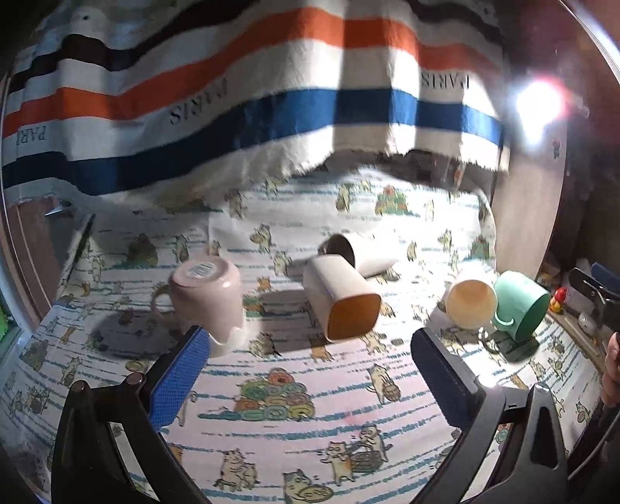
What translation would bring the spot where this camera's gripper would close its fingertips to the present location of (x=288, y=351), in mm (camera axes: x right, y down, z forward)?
(-23, 71, 128)

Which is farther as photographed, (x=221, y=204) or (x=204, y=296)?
(x=221, y=204)

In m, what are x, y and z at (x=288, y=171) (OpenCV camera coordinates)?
(-0.027, -0.114, 0.295)

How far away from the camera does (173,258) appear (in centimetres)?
39.4

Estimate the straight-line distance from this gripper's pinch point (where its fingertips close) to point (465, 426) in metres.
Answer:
0.097

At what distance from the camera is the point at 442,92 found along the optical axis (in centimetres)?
33.8

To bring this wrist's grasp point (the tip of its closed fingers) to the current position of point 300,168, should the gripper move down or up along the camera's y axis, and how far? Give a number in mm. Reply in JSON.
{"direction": "up", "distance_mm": 155}

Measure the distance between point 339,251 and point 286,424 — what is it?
286mm

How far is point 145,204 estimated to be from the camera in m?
0.299

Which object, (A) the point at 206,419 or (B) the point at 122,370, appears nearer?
(A) the point at 206,419

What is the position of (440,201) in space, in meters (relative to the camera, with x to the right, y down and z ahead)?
(0.287, -0.126, 0.454)

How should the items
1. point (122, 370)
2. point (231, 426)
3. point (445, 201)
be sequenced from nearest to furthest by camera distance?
point (231, 426)
point (122, 370)
point (445, 201)

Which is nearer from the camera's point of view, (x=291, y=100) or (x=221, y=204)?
(x=291, y=100)

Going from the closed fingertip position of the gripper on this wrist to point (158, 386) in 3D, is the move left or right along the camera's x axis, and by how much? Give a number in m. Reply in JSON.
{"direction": "left", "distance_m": 0.051}

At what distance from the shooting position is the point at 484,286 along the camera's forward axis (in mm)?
253

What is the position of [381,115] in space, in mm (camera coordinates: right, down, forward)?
(114, -224, 312)

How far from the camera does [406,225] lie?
1.506ft

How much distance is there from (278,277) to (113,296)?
312 millimetres

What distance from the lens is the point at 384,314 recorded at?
0.322 metres

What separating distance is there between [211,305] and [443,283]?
15.75 inches

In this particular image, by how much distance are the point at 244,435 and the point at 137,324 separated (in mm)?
225

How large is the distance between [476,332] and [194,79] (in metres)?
0.591

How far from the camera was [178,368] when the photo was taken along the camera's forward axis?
7.5 cm

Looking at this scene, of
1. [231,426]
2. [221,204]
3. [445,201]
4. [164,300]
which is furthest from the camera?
[445,201]

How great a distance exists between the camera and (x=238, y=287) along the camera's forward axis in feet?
0.792

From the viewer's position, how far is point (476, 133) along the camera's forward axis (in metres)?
0.326

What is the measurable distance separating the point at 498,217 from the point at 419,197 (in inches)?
9.64
